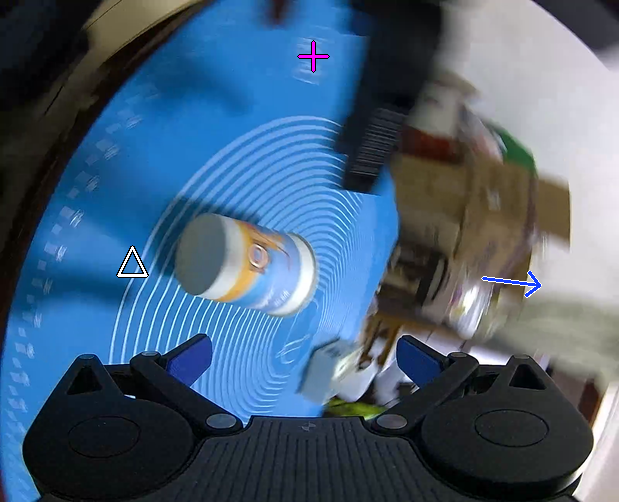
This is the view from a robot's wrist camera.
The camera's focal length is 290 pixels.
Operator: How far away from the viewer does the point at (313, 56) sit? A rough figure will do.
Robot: Approx. 235 millimeters.
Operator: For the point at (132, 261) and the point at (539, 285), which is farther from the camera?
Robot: The point at (539, 285).
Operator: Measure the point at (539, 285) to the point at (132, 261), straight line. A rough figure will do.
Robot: Approx. 2072 millimeters.
